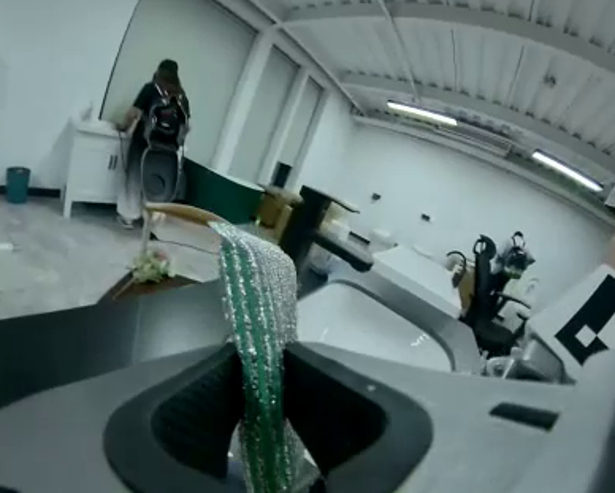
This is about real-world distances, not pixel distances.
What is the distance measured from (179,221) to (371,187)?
4.023 meters

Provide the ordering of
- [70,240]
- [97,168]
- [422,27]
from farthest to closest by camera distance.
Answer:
[422,27], [97,168], [70,240]

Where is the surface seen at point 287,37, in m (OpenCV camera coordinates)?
(-0.163, -3.027, 2.756)

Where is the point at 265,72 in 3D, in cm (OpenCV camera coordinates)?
(-52.4, -252.9, 292.4)

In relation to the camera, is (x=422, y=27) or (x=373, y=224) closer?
(x=422, y=27)

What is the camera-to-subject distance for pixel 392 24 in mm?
1825

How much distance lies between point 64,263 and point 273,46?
3.683 m

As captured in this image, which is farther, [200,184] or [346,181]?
[346,181]

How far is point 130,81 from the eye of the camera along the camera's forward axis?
1.655m

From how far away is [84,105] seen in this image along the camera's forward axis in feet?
4.480

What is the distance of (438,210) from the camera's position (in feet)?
14.912

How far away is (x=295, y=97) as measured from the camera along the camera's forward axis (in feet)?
11.404

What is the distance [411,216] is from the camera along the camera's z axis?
478.2 cm

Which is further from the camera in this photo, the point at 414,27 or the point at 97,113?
the point at 414,27

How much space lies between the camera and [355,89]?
409.4cm

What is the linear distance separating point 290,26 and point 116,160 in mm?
2752

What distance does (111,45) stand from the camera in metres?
1.273

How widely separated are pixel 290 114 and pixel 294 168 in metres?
1.134

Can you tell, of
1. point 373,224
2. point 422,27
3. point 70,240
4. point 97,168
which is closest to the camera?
point 70,240

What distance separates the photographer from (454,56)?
2216 millimetres

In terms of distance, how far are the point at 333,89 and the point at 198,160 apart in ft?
9.771

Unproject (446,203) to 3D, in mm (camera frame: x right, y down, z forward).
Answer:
(2731, -791, 4463)

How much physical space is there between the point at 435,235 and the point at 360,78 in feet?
10.545
